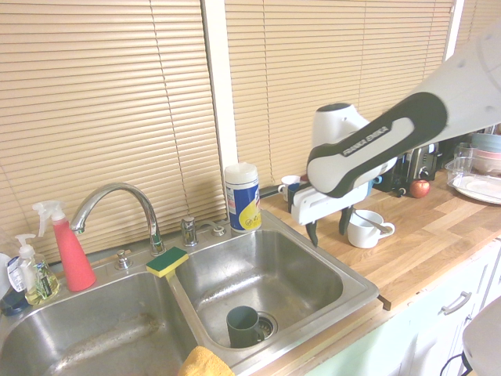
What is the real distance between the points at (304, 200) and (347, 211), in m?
0.15
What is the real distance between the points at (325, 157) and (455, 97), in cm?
20.4
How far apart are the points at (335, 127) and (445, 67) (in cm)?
22.9
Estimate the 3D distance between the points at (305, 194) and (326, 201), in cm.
6.4
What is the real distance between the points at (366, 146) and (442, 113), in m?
0.11
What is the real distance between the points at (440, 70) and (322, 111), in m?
0.24
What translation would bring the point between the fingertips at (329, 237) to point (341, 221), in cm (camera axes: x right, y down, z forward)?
3.2, -4.3, -0.3
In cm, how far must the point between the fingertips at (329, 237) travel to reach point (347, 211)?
8.7
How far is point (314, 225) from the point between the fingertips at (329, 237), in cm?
8.9
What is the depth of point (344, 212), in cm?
77.9
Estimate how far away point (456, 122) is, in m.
0.39
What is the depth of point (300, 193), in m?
0.69
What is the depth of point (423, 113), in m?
0.40
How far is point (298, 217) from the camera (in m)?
0.70
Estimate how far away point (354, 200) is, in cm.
75.6
